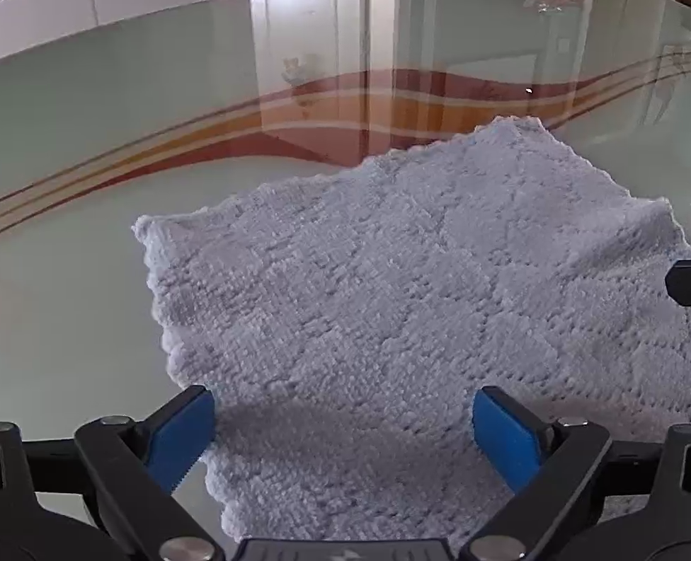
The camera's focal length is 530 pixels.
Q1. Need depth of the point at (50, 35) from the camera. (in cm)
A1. 122.5

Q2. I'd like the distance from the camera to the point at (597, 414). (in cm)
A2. 15.6

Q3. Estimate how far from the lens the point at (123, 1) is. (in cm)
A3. 127.0

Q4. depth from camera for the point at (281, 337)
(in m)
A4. 0.181

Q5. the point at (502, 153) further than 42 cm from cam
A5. nope

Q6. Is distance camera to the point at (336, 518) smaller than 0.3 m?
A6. yep

